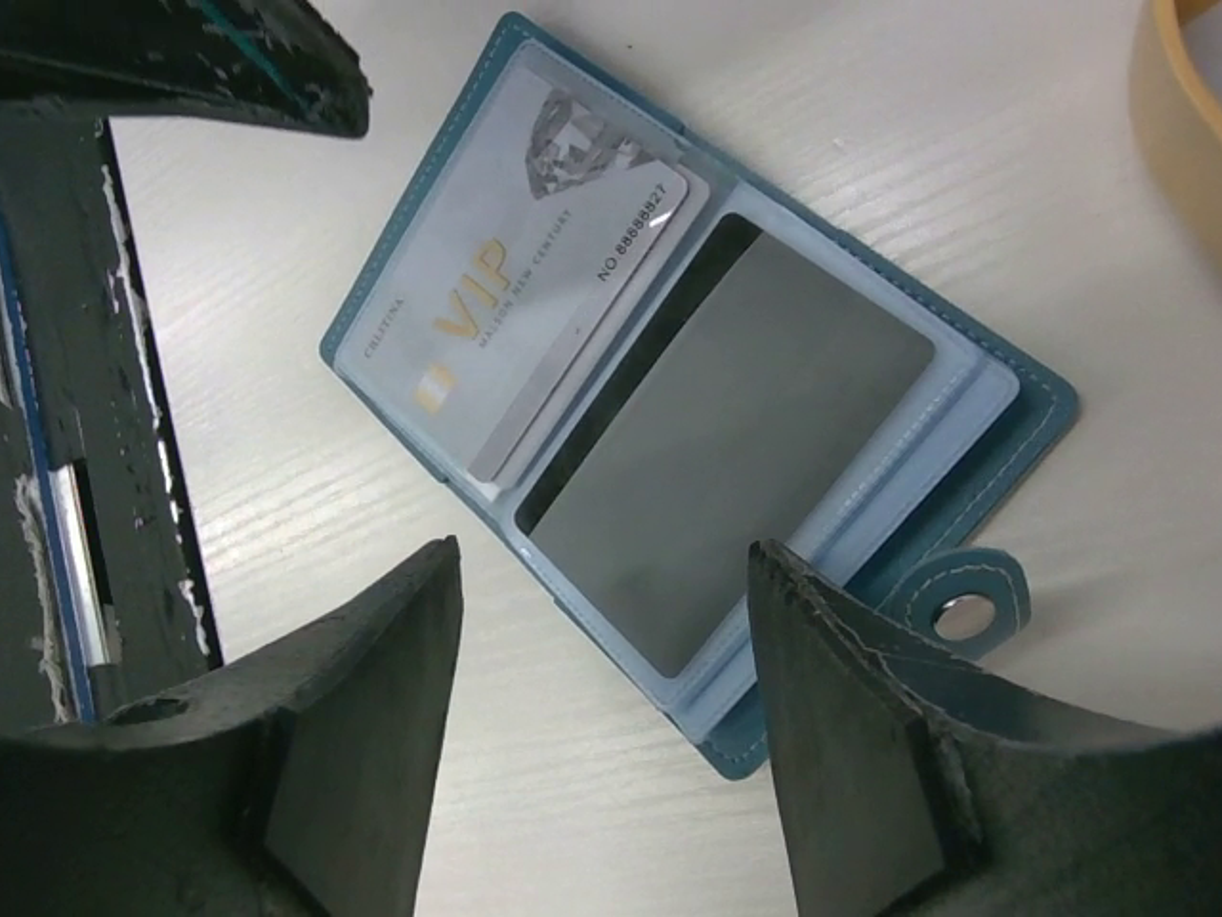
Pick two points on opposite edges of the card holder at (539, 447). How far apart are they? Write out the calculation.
True size ≈ 17.0 cm
Opposite edges: (385, 232), (991, 643)
Size in pixels = √((991 - 385)² + (643 - 232)²) = 732 px
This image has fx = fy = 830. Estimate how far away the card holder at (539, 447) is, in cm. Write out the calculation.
Depth = focal length · true size / size in pixels = 830 · 17.0 / 732 = 19.3 cm
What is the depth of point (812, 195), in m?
0.174
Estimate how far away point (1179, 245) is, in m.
0.146
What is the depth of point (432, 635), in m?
0.124
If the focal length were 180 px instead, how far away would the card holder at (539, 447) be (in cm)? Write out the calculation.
Depth = focal length · true size / size in pixels = 180 · 17.0 / 732 = 4.2 cm
